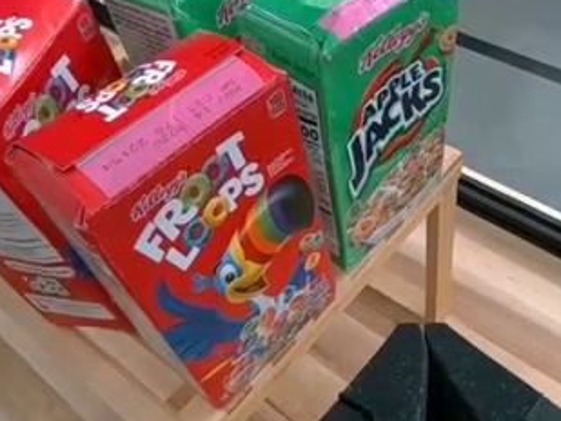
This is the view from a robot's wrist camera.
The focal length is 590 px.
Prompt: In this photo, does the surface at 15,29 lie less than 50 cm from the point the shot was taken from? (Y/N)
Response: Y

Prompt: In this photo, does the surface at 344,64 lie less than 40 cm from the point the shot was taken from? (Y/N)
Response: Y

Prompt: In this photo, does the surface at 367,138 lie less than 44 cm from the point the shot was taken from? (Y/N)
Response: Y

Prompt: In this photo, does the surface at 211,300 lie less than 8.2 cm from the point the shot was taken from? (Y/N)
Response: N

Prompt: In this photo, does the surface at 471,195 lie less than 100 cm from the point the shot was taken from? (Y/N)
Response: Y

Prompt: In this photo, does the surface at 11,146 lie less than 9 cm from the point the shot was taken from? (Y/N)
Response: N

